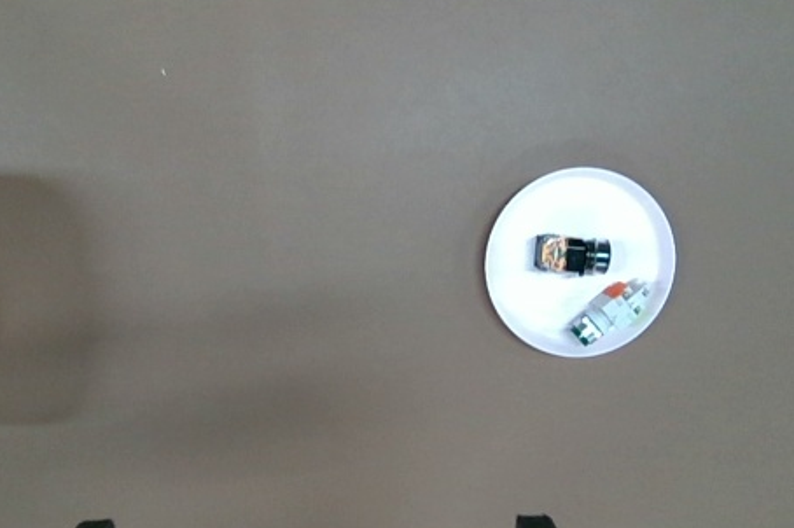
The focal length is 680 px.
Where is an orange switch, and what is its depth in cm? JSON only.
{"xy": [614, 310], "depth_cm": 64.7}
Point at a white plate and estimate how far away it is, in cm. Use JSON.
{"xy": [523, 282], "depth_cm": 67.2}
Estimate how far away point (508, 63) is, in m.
0.649
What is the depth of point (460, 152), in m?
0.661
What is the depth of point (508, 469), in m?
0.704
